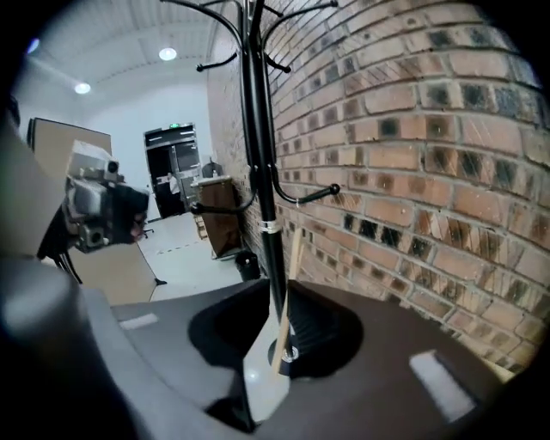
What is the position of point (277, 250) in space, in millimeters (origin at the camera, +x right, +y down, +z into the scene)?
(-2, 77, 292)

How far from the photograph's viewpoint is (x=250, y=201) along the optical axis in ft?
0.789

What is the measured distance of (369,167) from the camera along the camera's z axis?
253 mm

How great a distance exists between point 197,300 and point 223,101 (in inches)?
81.76

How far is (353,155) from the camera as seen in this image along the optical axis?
11.01 inches

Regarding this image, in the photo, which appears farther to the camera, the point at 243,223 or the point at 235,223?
the point at 243,223

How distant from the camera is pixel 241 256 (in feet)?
4.435

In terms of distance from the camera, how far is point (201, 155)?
3.686m

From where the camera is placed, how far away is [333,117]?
287 mm

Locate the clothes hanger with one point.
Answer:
[277, 273]

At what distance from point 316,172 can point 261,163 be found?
0.243 meters

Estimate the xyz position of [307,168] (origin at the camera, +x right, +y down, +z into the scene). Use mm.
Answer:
(103, -169, 438)

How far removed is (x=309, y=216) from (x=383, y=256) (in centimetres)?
28.8

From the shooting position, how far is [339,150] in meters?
0.311

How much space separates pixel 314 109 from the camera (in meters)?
0.327

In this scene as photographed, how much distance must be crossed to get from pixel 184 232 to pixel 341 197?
3400mm

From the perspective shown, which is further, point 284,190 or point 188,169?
point 188,169

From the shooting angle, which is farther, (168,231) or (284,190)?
(168,231)
